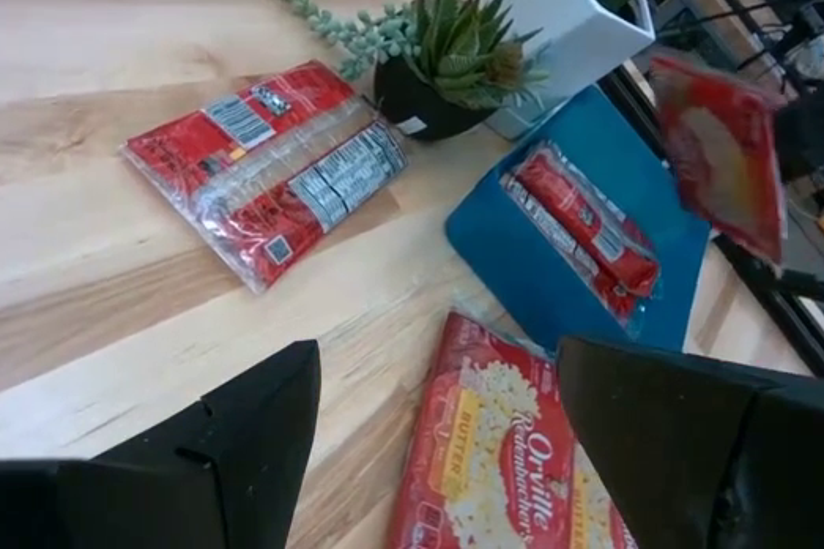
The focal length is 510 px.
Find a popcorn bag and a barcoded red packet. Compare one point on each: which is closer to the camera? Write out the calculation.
Popcorn bag: at (267, 164), depth ≈ 29.9 cm
Barcoded red packet: at (593, 218), depth ≈ 37.0 cm
Depths: 29.9 < 37.0
Closer to the camera: popcorn bag
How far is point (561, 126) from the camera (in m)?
0.519
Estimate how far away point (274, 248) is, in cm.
28.0
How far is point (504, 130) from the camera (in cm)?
47.9
